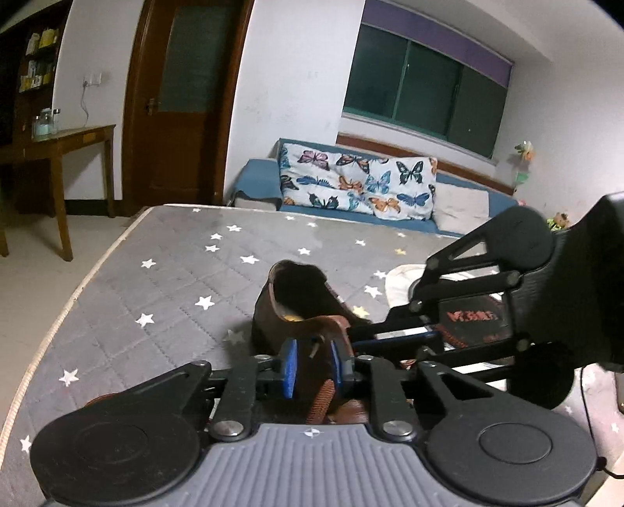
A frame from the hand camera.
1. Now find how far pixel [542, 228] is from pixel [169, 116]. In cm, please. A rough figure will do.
249 cm
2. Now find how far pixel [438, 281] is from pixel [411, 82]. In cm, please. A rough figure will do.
305 cm
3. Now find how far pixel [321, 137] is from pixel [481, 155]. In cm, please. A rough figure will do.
203 cm
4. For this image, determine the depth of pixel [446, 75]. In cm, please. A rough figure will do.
229 cm
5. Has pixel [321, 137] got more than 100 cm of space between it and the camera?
yes
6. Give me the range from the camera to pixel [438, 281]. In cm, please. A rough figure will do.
16 cm
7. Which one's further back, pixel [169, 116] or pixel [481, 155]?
pixel [481, 155]
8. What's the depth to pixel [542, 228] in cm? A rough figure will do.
13 cm
